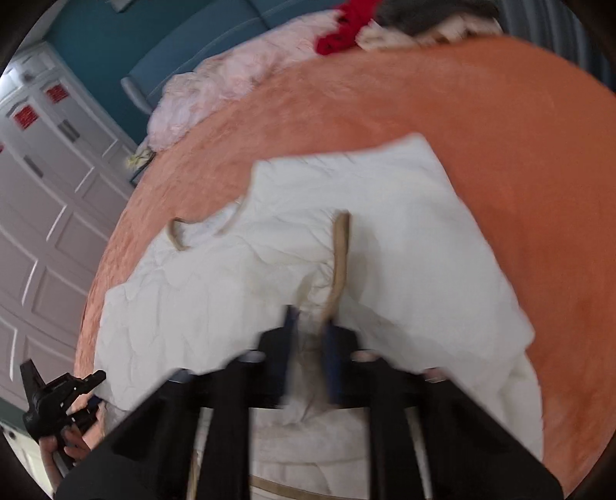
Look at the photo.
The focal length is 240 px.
So how far away from us is the point at (181, 235) in this picture in cm? A rough figure will do. Say it as you would aloud.
=> Thirty-four centimetres.
What's the depth to the point at (223, 157) in cm? A rough figure will do. Say it as you would aloud.
=> Forty-six centimetres.
Estimate how far from the lens the point at (199, 154) is. Report lengths in cm. A rough figure will do. Say it as you would aloud.
=> Fifty-eight centimetres.
In this image, which is closer: the point at (480, 325) or the point at (504, 216)?
=> The point at (480, 325).
Give me the depth of the point at (269, 112). Report lengths in cm. A rough figure will do. Say it as you would aloud.
=> Fifty-one centimetres.
Is the point at (123, 120) more than 60 centimetres from where the picture was taken? Write 1 for yes and 0 for no.
=> 1
